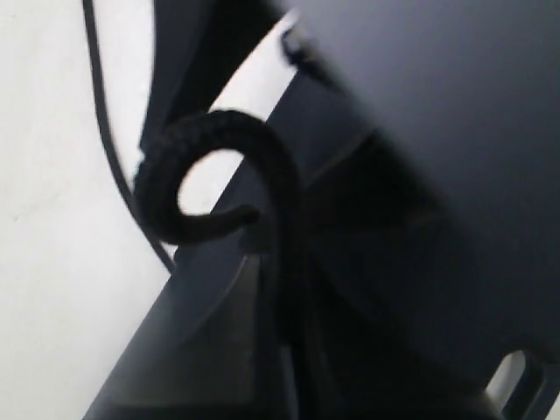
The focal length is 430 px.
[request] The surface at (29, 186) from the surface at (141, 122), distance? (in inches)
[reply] 3.7 in
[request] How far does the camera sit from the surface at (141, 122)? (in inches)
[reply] 12.0 in
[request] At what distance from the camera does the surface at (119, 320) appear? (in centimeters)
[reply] 30.1 cm
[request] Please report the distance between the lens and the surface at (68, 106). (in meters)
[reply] 0.310 m
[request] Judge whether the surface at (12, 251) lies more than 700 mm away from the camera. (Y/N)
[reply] N
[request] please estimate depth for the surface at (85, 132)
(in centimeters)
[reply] 30.8 cm
